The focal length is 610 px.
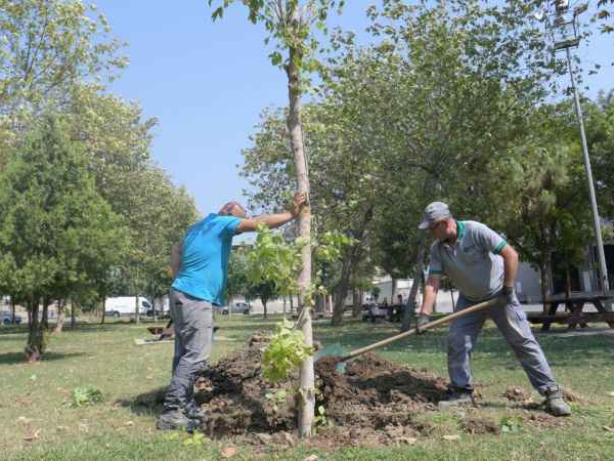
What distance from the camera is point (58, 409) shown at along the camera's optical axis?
6474 millimetres

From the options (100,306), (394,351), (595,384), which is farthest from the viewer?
(100,306)

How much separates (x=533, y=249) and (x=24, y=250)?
20793mm

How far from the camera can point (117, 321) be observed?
5382 centimetres

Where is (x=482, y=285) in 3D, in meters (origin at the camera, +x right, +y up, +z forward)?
(1.61, -0.50, 5.67)

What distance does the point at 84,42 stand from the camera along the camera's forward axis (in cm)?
2117

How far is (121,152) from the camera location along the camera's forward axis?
28246mm

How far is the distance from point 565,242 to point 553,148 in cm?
531

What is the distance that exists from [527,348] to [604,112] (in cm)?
2532

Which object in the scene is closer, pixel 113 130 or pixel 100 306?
pixel 113 130

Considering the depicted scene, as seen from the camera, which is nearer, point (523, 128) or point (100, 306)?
point (523, 128)

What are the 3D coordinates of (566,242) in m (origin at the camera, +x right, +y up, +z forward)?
(10.21, -0.46, 24.55)

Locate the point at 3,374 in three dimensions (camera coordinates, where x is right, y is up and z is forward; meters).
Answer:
(-5.27, -2.50, 10.34)

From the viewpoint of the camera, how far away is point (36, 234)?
41.5ft

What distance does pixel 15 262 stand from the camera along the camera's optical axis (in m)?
12.6

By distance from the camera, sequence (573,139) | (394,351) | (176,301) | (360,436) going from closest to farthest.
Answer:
(360,436) → (176,301) → (394,351) → (573,139)

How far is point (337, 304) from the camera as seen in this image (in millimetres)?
29764

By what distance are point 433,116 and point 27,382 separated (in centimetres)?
1320

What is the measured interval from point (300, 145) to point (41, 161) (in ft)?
32.7

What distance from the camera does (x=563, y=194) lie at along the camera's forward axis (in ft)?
77.7

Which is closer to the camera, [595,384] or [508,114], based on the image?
[595,384]

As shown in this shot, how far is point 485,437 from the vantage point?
179 inches

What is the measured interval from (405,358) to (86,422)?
655 centimetres
